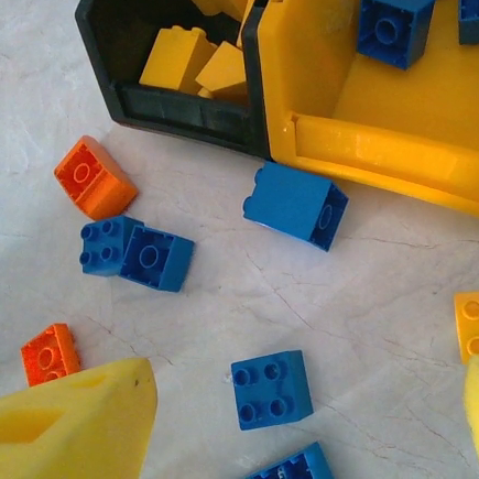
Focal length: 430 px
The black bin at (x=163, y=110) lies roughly 7.9 inches from the fingertips.
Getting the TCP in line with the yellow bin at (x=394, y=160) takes 1.5 inches right and 0.5 inches up.
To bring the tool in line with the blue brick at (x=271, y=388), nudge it left.
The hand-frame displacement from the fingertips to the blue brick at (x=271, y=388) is 0.6 inches left, 3.6 inches down and 3.1 inches forward.
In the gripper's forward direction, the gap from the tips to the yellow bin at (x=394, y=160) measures 4.4 inches.
